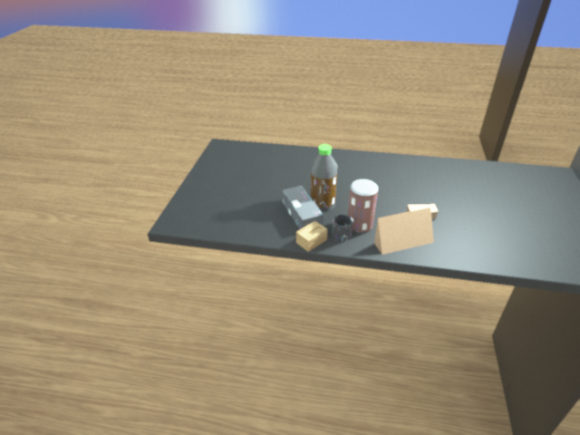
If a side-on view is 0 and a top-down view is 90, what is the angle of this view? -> 39°.
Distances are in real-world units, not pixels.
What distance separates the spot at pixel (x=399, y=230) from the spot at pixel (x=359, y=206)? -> 4.4 inches.
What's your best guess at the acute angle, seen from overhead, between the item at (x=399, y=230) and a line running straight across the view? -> 17°.
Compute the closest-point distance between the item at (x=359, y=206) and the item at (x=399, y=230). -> 1.6 inches.
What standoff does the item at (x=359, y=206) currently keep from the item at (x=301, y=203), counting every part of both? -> 2.5 inches.
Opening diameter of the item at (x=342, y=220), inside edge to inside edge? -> 1.7 inches.
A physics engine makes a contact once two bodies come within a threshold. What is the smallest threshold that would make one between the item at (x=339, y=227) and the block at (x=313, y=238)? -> 0.7 inches.
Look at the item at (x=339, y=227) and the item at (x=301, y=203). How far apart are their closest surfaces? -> 1.2 inches.
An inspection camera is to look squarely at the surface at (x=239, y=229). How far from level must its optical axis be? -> 90°.
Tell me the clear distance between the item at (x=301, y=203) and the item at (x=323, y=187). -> 0.3 inches.
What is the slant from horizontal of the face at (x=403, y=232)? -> 62°.
